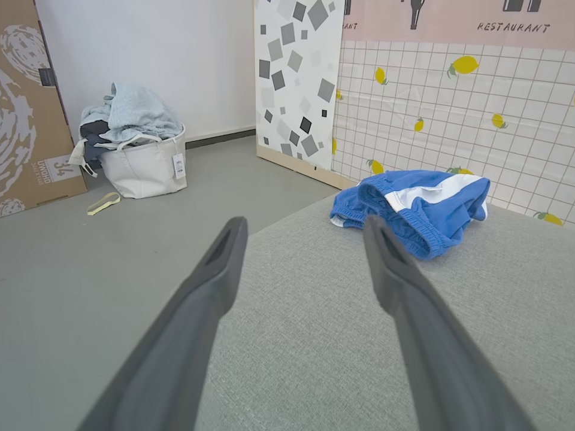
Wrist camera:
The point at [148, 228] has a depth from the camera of 1.115 m.
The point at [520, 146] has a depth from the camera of 0.839 m.
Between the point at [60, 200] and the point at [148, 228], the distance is 0.550 m.
